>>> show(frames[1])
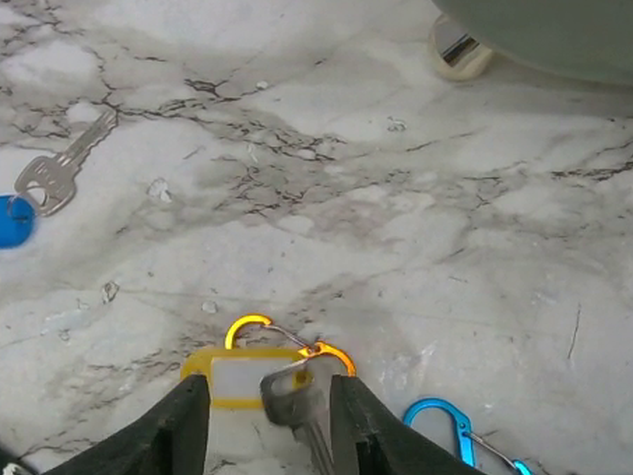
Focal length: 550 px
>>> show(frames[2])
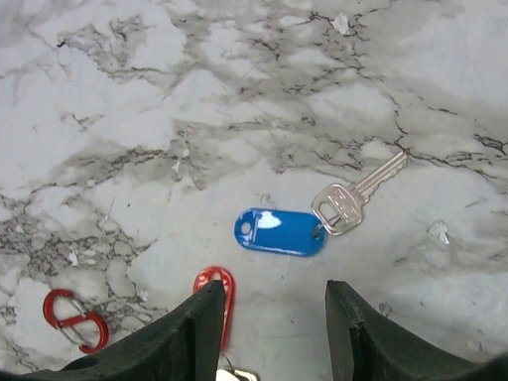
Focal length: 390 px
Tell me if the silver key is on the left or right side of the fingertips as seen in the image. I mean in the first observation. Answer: Left.
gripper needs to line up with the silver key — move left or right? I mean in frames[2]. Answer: Right.
